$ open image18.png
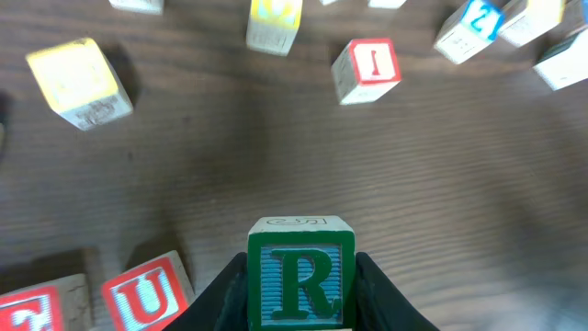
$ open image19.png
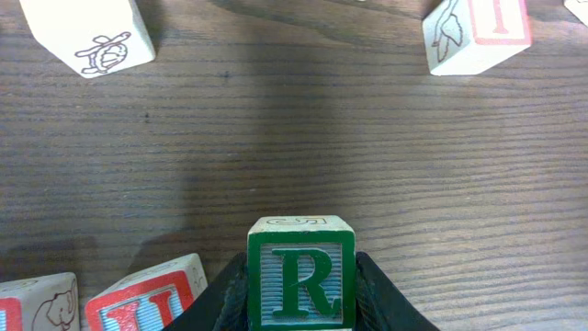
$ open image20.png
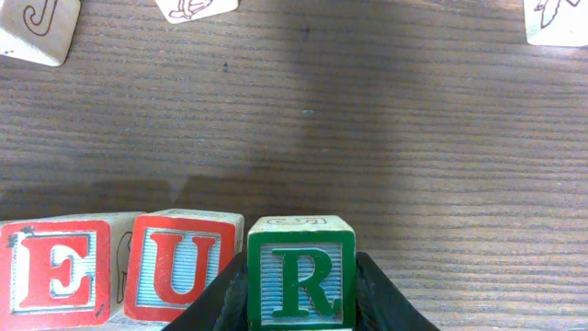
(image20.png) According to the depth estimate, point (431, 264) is 12.4 centimeters from the camera.
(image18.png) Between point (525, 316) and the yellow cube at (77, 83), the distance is 32.1 centimeters.
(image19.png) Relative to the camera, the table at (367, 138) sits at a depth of 14.2 centimeters.
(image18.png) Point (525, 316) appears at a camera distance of 21.8 centimeters.
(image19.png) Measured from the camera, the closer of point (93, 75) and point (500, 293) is point (93, 75).
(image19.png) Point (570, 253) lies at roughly 15.6 centimeters from the camera.
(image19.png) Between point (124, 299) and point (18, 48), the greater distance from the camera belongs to point (18, 48).
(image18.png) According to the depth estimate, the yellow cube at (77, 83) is 14.0 centimeters from the camera.
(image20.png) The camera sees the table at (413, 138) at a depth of 12.8 centimeters.
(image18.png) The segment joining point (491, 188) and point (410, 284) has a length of 10.3 centimeters.
